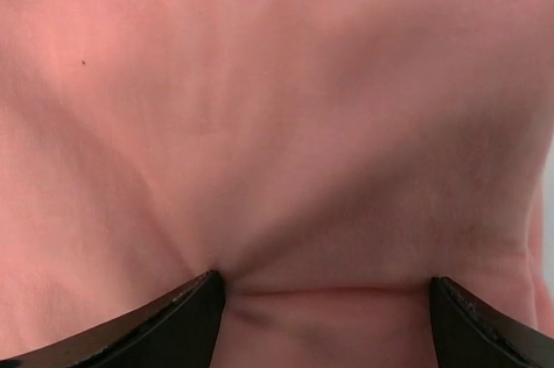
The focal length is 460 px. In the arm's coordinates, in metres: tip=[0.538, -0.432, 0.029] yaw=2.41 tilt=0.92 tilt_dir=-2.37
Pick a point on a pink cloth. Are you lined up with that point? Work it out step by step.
Pink cloth: pixel (317, 124)
Going straight down, the gripper lands at: (322, 282)
Offset right in the picture ≈ -0.003 m
Offset up in the picture ≈ 0.051 m
Picture right, in the arm's axes = (cos(yaw), sin(yaw)) = (cos(2.41), sin(2.41)) = (-0.744, 0.668)
Picture up, in the arm's axes = (-sin(yaw), cos(yaw)) = (-0.668, -0.744)
Move = offset right × picture right + offset up × picture up = -0.003 × (-0.744, 0.668) + 0.051 × (-0.668, -0.744) = (-0.032, -0.040) m
Target = tip + move = (0.538, -0.432) + (-0.032, -0.040) = (0.506, -0.472) m
Distance to move = √((-0.032)² + (-0.040)²) = 0.051 m
Lined up (within 0.02 m)? 0.051 ≥ 0.02, so no
